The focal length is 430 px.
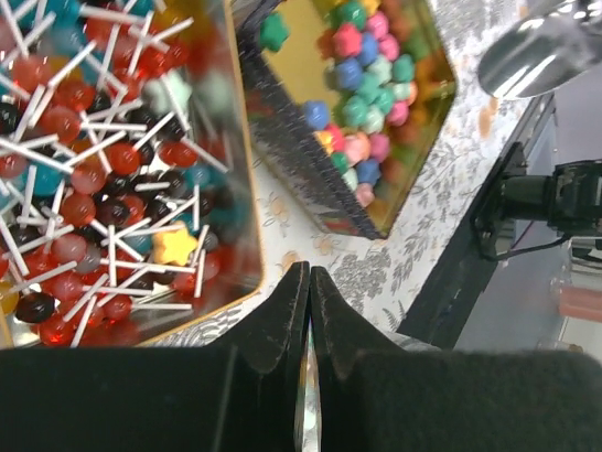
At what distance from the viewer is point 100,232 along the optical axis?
0.638 feet

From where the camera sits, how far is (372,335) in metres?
0.085

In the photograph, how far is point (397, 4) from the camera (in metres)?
0.338

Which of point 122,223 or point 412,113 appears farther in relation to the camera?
point 412,113

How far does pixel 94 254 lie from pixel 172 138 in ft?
0.224

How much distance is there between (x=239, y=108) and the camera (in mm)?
210

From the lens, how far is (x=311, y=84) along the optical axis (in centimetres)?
31.0

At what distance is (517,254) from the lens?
64.9 centimetres

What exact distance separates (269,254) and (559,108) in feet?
2.328

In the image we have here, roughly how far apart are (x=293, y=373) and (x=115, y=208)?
0.159m

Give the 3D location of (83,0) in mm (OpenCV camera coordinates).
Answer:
(-95, -99, 189)

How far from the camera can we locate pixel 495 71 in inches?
9.67

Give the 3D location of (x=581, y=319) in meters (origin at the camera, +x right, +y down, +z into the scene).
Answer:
(0.593, 0.197, 0.890)

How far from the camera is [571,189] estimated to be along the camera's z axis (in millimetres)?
506

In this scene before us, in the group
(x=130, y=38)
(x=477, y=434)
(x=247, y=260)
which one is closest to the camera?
(x=477, y=434)

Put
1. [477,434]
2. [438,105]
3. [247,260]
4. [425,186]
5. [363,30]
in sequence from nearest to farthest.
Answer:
[477,434]
[247,260]
[363,30]
[438,105]
[425,186]

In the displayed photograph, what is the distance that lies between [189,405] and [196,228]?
0.634 feet

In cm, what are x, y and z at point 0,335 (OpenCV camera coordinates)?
(-12.9, 4.7, 18.7)

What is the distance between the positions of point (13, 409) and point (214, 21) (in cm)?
20.9

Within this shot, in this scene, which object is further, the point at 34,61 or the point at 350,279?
the point at 350,279

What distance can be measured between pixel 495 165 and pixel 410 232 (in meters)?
0.239

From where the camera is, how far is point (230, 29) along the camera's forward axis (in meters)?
0.205

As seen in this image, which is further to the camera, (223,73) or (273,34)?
(273,34)
